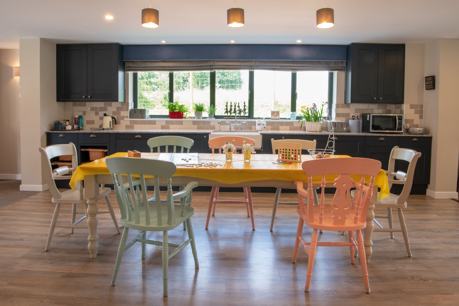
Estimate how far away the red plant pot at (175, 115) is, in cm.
612.5
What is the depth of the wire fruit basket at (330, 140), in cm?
315.8
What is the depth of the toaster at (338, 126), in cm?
569.9
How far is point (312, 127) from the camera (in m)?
5.74
